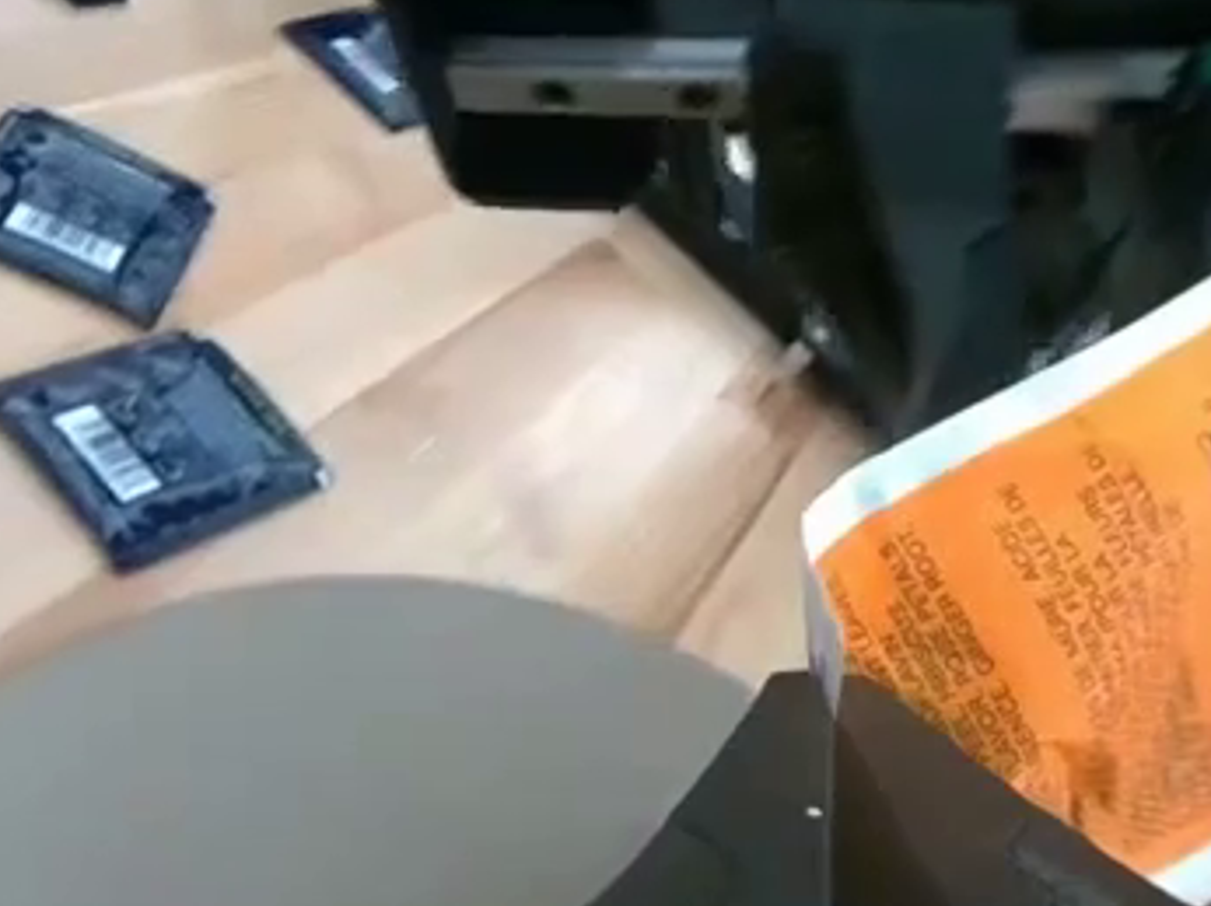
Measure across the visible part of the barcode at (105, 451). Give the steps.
Actual span: about 3.0 cm
Endpoints: (72, 411), (141, 494)
Span in the image = sqrt((141 - 72)^2 + (494 - 411)^2) = 108 px
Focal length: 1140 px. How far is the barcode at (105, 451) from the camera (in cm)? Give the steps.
Distance = focal length * actual span / span in the image = 1140 * 3.0 / 108 = 31.7 cm
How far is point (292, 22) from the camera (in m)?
0.487
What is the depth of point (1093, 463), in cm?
12.0
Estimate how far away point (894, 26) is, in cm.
13.1
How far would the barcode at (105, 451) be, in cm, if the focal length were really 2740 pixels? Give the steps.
Distance = focal length * actual span / span in the image = 2740 * 3.0 / 108 = 76.1 cm
